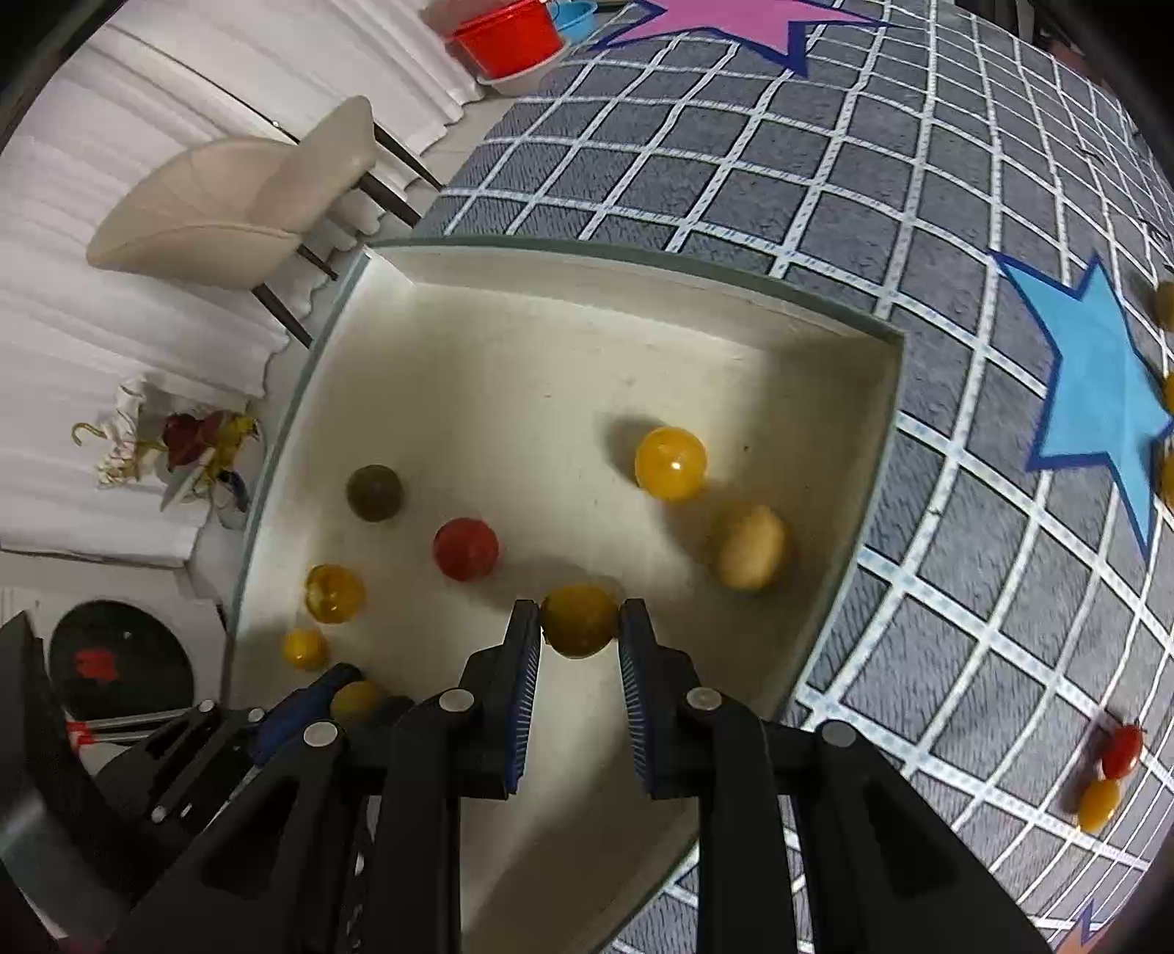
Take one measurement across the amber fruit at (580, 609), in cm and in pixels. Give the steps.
Physical size ~ 2.1 cm
Edge pixels: (575, 583), (589, 656)
Size in pixels = sqrt((589 - 575)**2 + (656 - 583)**2) = 74 px
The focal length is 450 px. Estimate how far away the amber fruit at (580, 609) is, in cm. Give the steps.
Depth = focal length * physical size / size in pixels = 450 * 2.1 / 74 = 12.8 cm
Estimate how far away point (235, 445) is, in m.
1.149
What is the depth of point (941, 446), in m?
0.104
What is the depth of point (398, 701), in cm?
14.9
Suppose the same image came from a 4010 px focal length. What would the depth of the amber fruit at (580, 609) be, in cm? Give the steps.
Depth = focal length * physical size / size in pixels = 4010 * 2.1 / 74 = 113.8 cm
